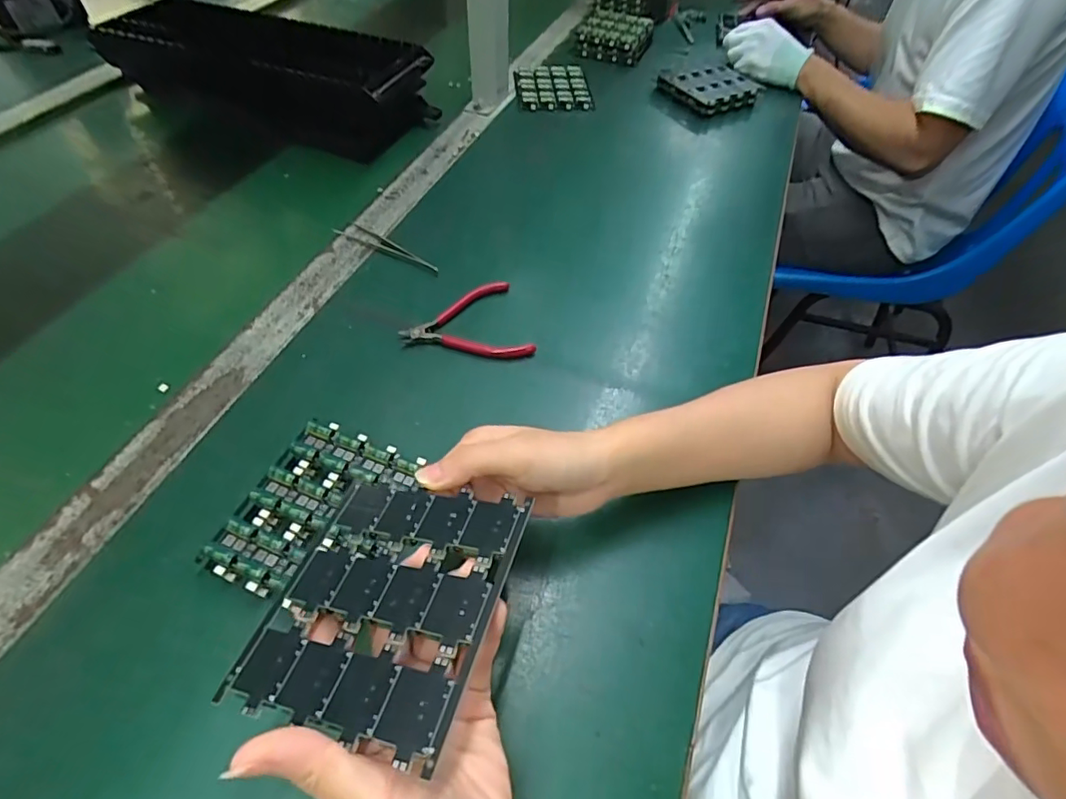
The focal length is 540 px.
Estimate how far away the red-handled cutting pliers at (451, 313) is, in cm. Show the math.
Opposite edges: (405, 344), (535, 344)
Actual span across the line of sight ≈ 11.9 cm
Span in the image = 535 - 405 = 130 px
Depth = focal length * actual span / span in the image = 540 * 11.9 / 130 = 49.4 cm
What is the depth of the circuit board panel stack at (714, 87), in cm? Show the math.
Opposite edges: (665, 94), (756, 81)
Actual span across the line of sight ≈ 13.5 cm
Span in the image = sqrt((756 - 665)^2 + (94 - 81)^2) = 92 px
Depth = focal length * actual span / span in the image = 540 * 13.5 / 92 = 79.2 cm
